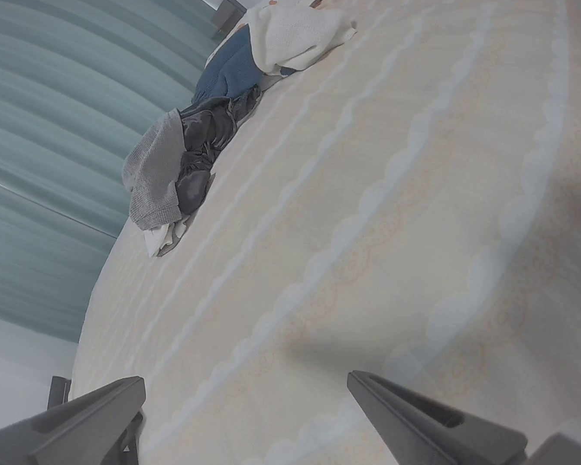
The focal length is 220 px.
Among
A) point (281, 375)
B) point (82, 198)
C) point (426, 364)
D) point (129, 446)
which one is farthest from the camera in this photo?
point (82, 198)

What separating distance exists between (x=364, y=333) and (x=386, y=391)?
41 mm

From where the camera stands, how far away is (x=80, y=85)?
85.0cm

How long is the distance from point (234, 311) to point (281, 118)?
0.790 ft

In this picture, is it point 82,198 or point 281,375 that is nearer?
point 281,375

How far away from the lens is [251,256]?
0.636 ft

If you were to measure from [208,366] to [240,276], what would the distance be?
0.279ft

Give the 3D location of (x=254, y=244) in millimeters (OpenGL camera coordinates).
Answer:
(-31, -11, -198)

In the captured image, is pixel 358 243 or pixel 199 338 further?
pixel 199 338

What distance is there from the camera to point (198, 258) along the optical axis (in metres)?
0.256

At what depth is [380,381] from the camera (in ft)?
0.246

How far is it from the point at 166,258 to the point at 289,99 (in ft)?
1.013

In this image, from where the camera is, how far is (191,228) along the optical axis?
31.4 cm

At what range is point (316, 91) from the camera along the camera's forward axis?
0.258 m

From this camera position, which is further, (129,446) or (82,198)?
(82,198)

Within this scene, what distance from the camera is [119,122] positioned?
3.585 feet

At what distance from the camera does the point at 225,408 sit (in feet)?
0.425

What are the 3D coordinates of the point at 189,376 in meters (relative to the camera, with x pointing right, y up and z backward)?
(-0.090, -0.134, -0.169)

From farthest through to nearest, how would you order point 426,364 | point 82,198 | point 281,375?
point 82,198 > point 281,375 > point 426,364

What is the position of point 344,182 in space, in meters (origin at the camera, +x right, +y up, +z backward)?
(0.039, 0.036, -0.166)

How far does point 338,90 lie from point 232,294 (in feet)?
0.767

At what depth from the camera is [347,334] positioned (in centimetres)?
11.3

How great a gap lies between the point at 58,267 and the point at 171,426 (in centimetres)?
209.8
